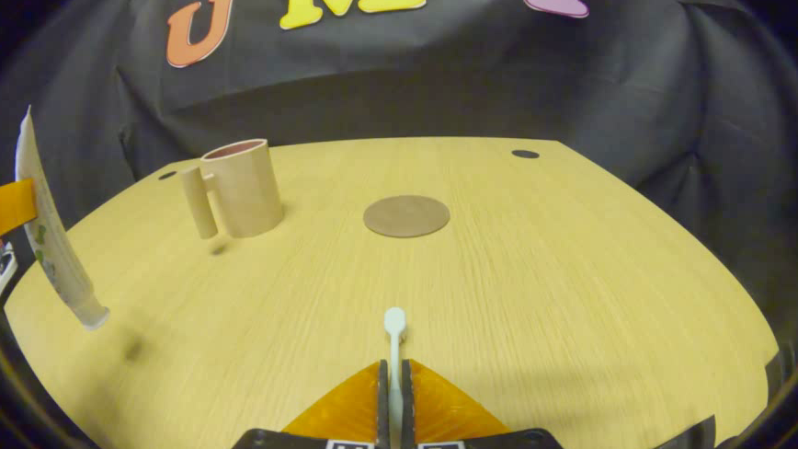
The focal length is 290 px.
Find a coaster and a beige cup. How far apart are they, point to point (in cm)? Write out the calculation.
Coaster: pixel (406, 216), depth ≈ 31.0 cm
Beige cup: pixel (241, 187), depth ≈ 25.9 cm
Difference across the image ≈ 16.8 cm
Depth difference = 31.0 − 25.9 = 5.1 cm
Distance = √(difference across the image² + depth difference²) = √(16.8² + 5.1²) = 17.6 cm
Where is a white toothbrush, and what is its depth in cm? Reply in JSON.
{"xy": [394, 337], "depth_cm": 16.1}
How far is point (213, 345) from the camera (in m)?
0.161
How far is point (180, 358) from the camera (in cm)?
14.6
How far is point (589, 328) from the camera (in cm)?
16.0
